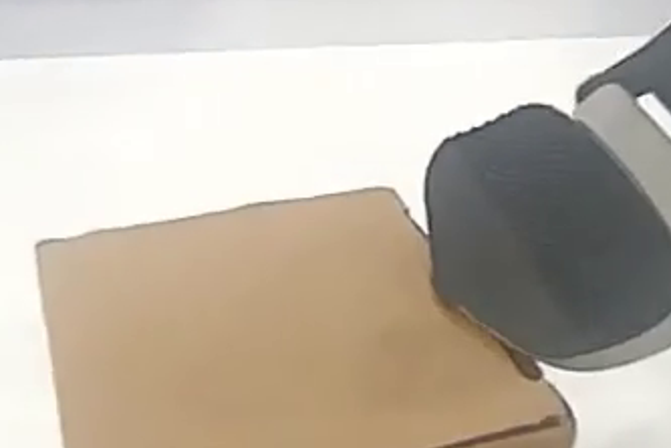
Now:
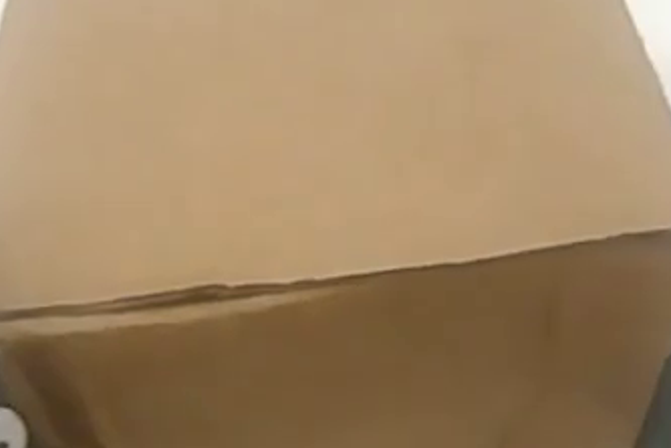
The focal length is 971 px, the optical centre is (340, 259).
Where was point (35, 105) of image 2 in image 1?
[158, 297]
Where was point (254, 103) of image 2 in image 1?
[298, 298]
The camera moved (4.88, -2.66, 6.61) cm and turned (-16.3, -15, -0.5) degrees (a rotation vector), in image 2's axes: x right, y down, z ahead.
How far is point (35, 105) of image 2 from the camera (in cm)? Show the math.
Match in image 1: (158, 297)
Lens distortion: small
Without the rotation = (158, 297) rotated by (16.3, 15, 0.5) degrees = (416, 15)
Disparity in x = 416 - 35 = 381 px
Pixels from centre = 416 - 340 = 76 px
Depth = (focal length · move right - pixels from centre · move ahead) / disparity = (971 · 4.88 - 76 · 6.61) / 381 = (4738.48 - 502.36) / 381 = 4236.12 / 381 = 11.1 cm
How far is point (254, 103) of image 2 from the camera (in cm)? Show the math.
Match in image 1: (298, 298)
Lens distortion: small
Without the rotation = (298, 298) rotated by (16.3, 15, 0.5) degrees = (561, 14)
Disparity in x = 561 - 254 = 307 px
Pixels from centre = 561 - 340 = 221 px
Depth = (focal length · move right - pixels from centre · move ahead) / disparity = (971 · 4.88 - 221 · 6.61) / 307 = (4738.48 - 1460.81) / 307 = 3277.67 / 307 = 10.7 cm
